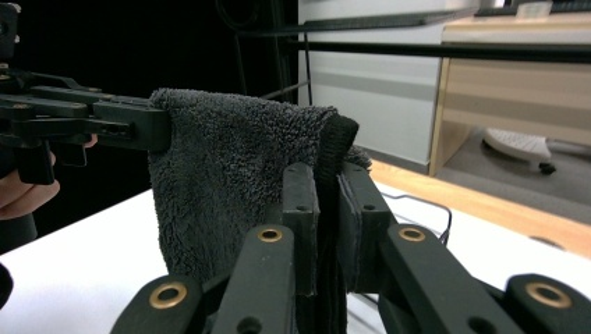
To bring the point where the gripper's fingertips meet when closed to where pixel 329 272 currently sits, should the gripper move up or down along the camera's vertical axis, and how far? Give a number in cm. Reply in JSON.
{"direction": "down", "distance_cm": 2.9}

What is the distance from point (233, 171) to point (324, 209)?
0.06m

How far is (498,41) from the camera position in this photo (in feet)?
3.69

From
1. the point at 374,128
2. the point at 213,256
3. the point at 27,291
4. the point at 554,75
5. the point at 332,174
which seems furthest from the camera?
the point at 374,128

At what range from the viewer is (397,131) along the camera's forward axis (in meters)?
1.59

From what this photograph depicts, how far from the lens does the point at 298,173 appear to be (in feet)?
0.33

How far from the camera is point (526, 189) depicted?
1.41m

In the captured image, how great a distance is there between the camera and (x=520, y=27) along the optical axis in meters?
1.08

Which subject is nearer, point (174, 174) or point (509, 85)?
point (174, 174)

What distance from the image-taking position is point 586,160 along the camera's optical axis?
1.56 m

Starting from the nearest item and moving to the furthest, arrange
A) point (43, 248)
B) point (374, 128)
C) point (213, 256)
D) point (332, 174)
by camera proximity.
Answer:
point (332, 174), point (213, 256), point (43, 248), point (374, 128)

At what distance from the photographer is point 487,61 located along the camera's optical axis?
1.23 meters

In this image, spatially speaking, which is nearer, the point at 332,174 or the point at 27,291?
the point at 332,174

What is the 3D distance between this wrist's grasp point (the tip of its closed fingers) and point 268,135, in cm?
3.0

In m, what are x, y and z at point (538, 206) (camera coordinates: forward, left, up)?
(1.307, -1.060, -0.175)

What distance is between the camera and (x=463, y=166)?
165.1cm

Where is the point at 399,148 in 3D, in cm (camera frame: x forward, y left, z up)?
(163.5, -56.3, 10.0)

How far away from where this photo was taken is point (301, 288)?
81 mm

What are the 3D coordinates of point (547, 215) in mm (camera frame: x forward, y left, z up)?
(431, -362, -70)

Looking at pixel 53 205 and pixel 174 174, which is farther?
pixel 53 205

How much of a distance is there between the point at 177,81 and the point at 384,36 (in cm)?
99.1

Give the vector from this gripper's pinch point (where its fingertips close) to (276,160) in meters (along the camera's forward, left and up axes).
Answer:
(0.011, 0.016, 0.009)

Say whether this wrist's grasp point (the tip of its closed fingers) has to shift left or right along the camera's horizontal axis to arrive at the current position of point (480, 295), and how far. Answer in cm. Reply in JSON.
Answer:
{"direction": "right", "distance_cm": 2.2}

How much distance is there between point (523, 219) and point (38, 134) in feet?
1.77

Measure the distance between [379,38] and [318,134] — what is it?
151.2 cm

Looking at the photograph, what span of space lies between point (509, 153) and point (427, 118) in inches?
21.19

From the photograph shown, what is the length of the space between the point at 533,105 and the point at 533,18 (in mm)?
320
